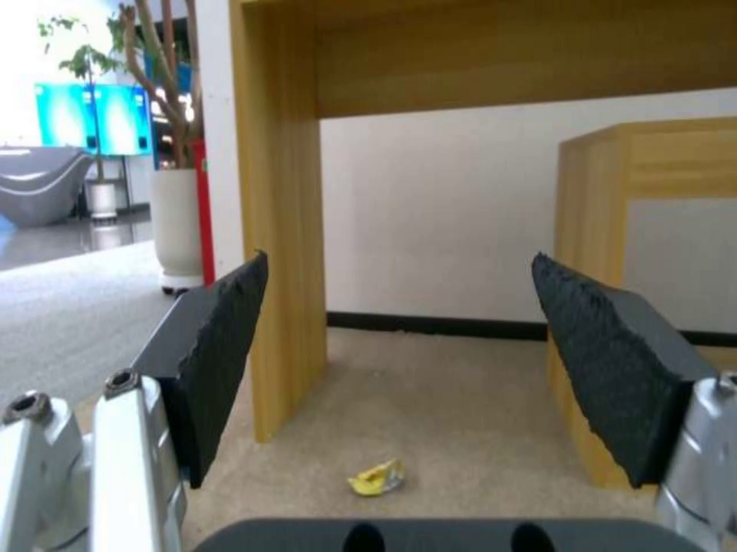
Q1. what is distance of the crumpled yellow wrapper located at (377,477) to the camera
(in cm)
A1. Approx. 73.9 cm

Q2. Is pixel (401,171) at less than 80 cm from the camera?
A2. No

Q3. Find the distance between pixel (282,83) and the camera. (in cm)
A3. Approx. 90.7 cm

